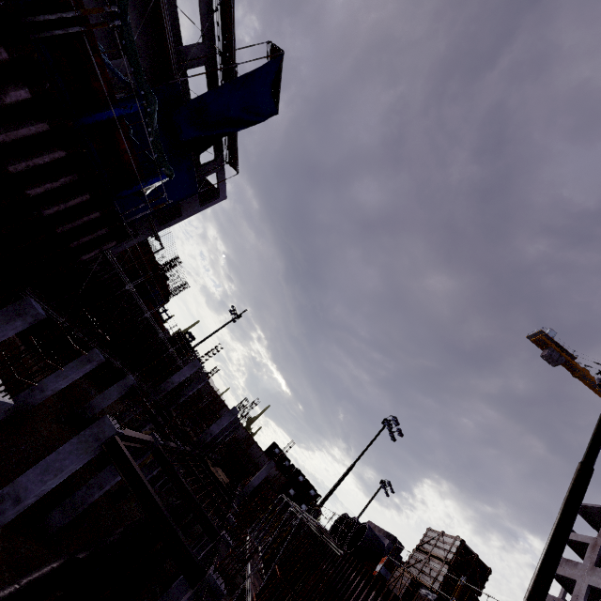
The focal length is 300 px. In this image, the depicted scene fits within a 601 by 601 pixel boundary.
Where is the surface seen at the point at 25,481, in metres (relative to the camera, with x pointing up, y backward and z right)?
(-4.66, -7.74, -7.07)

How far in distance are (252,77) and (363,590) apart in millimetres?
26681

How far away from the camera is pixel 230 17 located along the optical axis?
55.1 ft

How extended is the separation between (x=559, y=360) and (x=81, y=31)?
218 feet

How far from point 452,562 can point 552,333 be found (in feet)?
185

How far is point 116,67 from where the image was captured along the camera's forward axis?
15844 millimetres

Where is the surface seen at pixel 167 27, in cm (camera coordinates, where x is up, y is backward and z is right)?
(1341, -1477, -653)

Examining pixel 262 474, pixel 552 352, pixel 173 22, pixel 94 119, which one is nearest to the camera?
pixel 94 119

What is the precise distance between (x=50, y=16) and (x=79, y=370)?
13586 mm

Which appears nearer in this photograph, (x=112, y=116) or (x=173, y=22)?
(x=112, y=116)

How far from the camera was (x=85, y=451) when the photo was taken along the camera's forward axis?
8234mm

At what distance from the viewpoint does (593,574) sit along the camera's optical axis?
93.6ft

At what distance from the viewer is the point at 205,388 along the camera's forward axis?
54.2 m

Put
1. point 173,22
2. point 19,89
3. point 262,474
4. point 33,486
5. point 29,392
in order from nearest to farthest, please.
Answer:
point 19,89 → point 33,486 → point 29,392 → point 173,22 → point 262,474

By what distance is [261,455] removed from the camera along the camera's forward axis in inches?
1988

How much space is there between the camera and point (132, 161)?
22.0 feet

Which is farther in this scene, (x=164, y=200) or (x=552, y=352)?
(x=552, y=352)

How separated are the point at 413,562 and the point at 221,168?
91.8 ft

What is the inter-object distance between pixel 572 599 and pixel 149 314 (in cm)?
4593

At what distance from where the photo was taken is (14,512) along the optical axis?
761 cm

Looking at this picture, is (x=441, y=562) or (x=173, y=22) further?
(x=173, y=22)

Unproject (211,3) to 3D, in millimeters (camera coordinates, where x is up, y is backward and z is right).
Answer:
(16613, -16797, -4960)

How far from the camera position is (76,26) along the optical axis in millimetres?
4656
